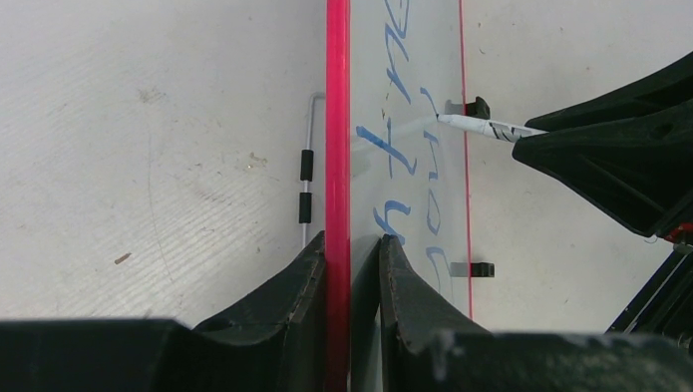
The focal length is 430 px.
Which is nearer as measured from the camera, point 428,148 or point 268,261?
point 428,148

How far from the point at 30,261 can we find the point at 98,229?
4.8 cm

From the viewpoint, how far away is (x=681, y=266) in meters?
0.47

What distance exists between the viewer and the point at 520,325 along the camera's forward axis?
0.41 meters

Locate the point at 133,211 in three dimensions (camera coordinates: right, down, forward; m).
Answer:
(-0.164, 0.012, 0.341)

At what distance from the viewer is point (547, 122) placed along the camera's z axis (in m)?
0.23

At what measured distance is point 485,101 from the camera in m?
0.43

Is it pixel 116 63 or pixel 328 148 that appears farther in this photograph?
pixel 116 63

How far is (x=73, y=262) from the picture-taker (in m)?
0.33

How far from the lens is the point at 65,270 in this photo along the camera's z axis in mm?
326

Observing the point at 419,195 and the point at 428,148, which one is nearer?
the point at 419,195

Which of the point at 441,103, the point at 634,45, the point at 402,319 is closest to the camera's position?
the point at 402,319

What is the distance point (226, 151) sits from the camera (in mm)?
364

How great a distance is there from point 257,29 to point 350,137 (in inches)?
11.66

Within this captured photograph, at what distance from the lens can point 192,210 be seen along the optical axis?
352 mm

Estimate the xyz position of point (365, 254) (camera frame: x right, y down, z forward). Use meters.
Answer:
(0.006, 0.018, 0.132)

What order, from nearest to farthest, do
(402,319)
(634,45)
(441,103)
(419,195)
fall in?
(402,319), (419,195), (441,103), (634,45)

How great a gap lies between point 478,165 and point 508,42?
14.2 centimetres

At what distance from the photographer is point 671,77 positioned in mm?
182

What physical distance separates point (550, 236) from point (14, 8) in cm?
50.6

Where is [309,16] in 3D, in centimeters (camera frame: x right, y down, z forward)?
(-3.3, -16.4, 39.5)

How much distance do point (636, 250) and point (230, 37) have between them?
47.3cm

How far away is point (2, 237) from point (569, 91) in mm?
531
